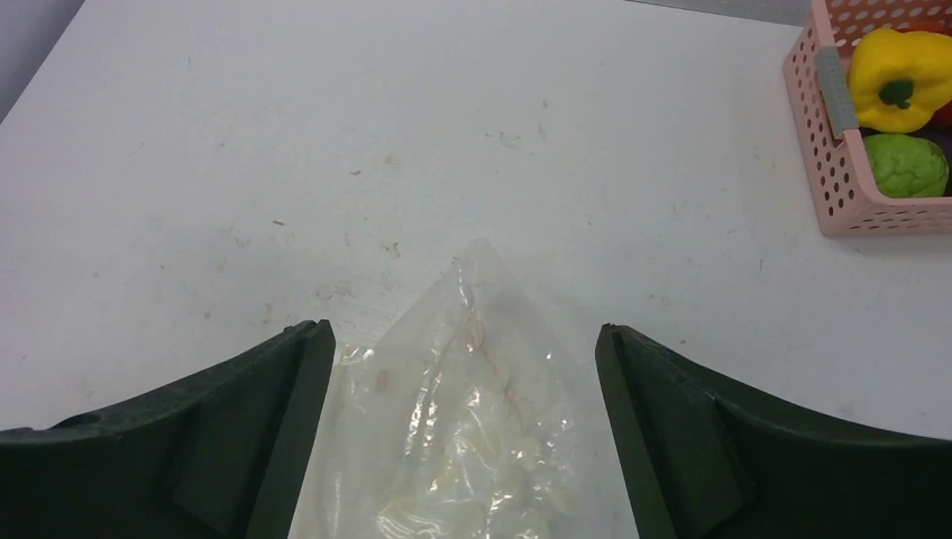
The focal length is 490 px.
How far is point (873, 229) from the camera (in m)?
0.408
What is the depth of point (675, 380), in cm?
9.4
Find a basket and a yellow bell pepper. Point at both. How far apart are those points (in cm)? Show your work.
Basket: at (858, 212), depth ≈ 37.8 cm
Yellow bell pepper: at (900, 67), depth ≈ 35.4 cm
Offset in the image plane ≈ 10.4 cm
Depth offset = 37.8 − 35.4 = 2.4 cm
Total distance = √(offset in the image plane² + depth offset²) = √(10.4² + 2.4²) = 10.7 cm
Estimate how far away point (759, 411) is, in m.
0.077
